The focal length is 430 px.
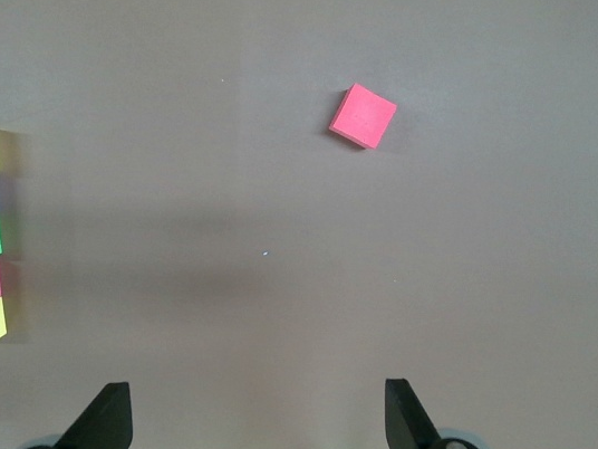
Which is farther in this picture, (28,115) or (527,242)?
(527,242)

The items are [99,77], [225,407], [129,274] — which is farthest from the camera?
[225,407]

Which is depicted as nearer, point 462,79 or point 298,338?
point 462,79

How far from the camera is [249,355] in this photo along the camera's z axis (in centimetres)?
65.8

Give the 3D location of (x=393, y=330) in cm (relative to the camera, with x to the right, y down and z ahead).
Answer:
(14.3, 16.0, 65.6)

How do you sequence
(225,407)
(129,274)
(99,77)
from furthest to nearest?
(225,407) > (129,274) > (99,77)

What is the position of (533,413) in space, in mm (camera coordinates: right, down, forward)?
(374, 301, 687)

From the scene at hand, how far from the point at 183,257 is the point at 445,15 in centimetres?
49.0

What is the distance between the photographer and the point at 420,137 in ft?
1.988

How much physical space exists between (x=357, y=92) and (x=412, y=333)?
364 mm

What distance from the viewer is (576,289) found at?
0.651 metres

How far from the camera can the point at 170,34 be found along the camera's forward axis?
1.878ft

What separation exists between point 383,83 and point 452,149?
0.438ft

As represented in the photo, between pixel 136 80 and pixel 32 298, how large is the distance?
36.0cm

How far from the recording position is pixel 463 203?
624 millimetres

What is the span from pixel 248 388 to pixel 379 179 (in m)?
0.377

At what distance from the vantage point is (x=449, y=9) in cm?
57.6

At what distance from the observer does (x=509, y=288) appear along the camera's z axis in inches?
25.52

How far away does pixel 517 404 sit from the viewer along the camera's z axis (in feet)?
2.242

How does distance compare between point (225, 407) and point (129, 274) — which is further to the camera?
point (225, 407)

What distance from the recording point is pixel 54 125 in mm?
590

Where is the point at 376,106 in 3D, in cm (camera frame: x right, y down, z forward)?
(9.7, -14.7, 54.5)

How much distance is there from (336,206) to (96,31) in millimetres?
401
